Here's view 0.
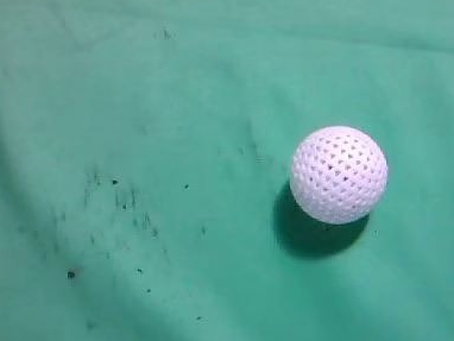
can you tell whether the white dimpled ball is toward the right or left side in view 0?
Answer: right
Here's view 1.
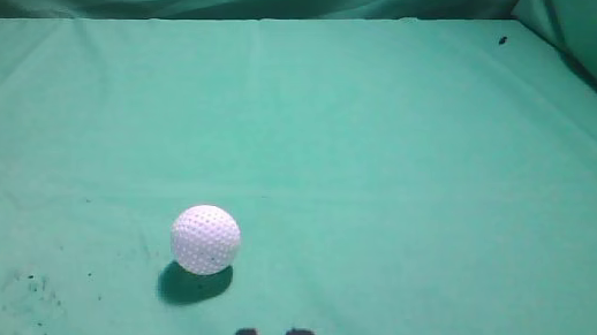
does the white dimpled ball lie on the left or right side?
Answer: left
